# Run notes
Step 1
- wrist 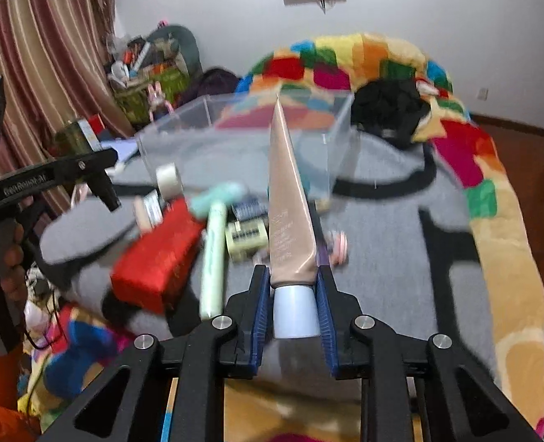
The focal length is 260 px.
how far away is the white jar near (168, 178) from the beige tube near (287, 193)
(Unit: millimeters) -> 200
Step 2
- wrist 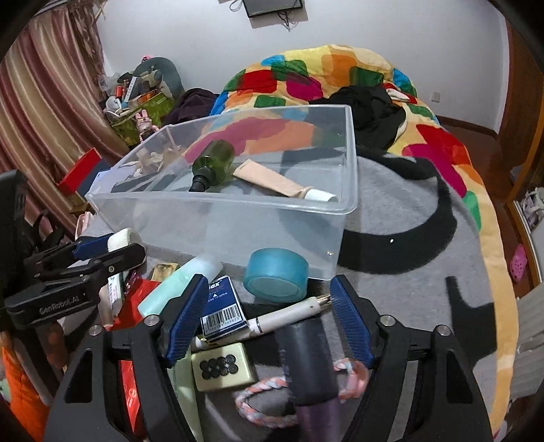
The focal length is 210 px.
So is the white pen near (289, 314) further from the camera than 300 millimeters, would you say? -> no
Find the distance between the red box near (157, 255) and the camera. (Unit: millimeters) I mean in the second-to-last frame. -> 193
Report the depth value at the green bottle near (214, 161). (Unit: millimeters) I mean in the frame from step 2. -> 221
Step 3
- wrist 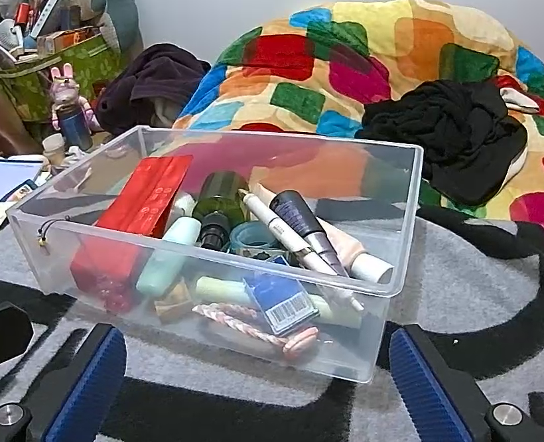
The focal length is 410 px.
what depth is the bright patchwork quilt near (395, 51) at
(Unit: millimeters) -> 820
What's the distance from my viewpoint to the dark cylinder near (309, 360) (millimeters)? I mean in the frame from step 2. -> 82
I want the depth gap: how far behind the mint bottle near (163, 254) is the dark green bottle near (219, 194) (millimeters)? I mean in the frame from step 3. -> 113
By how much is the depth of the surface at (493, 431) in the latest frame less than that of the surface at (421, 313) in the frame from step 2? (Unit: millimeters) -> 41
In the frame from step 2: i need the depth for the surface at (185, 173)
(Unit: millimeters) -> 293
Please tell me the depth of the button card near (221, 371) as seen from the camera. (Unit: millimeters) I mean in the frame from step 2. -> 94
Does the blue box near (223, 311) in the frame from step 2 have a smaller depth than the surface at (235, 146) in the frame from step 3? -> yes
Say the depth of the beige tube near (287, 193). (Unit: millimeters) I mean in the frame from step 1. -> 131
